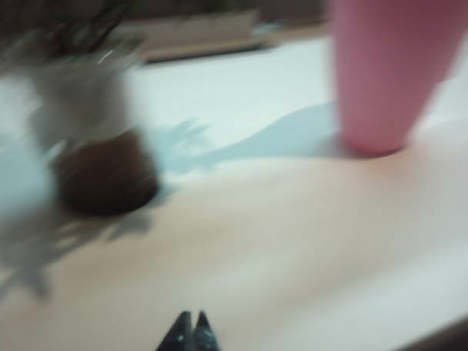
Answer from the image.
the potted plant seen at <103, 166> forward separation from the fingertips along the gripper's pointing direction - 193 millimeters
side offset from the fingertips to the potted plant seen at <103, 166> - 95 millimeters to the left
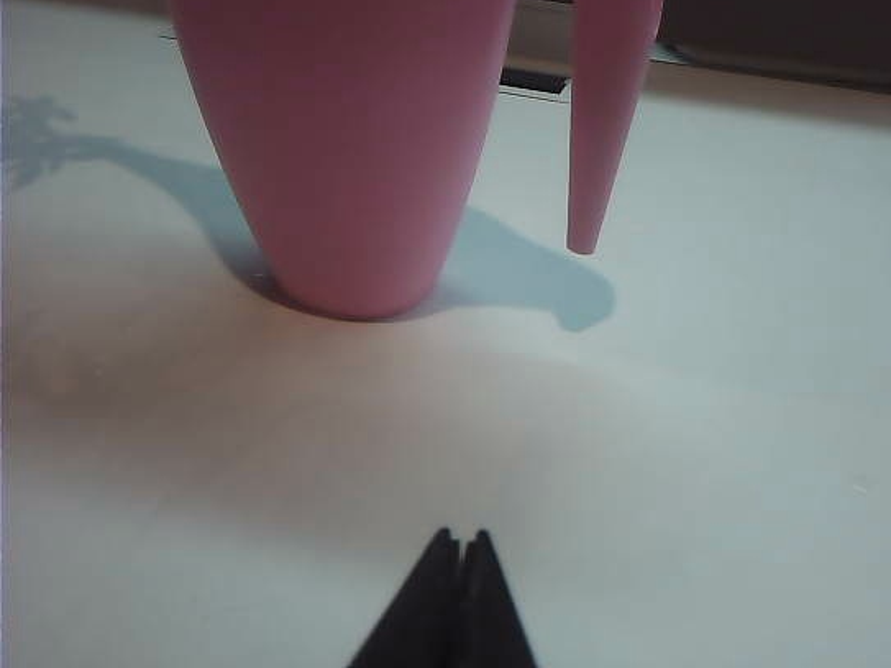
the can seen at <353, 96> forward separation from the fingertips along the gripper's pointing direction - 198 millimeters
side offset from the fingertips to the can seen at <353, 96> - 60 millimeters to the left
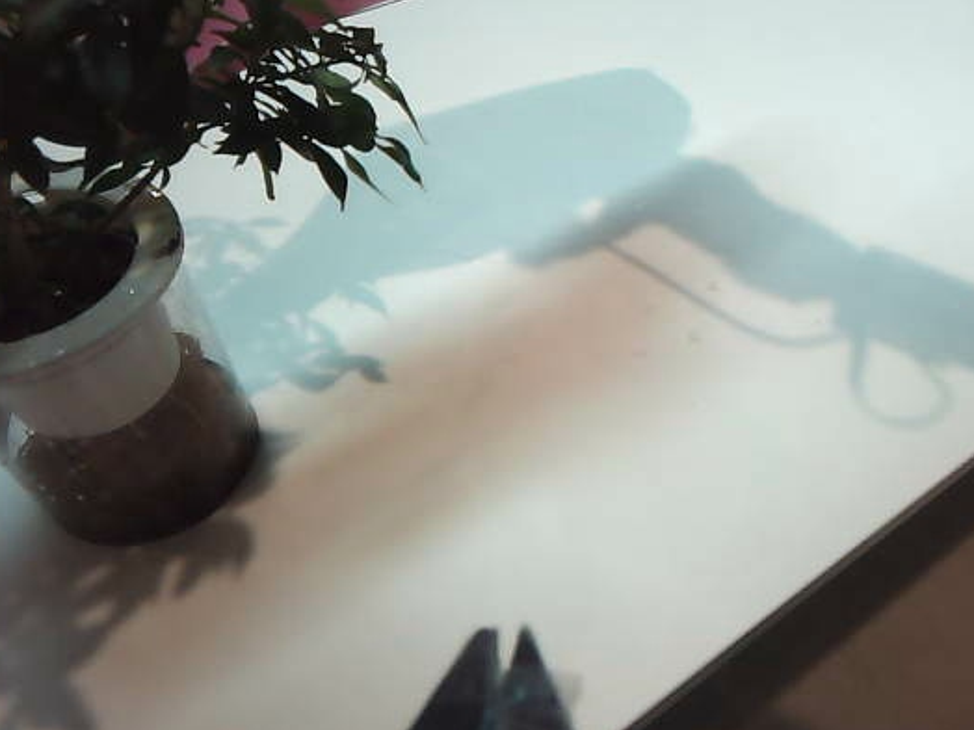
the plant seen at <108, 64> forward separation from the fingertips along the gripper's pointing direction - 154 millimeters
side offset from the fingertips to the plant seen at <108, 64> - 113 millimeters to the left
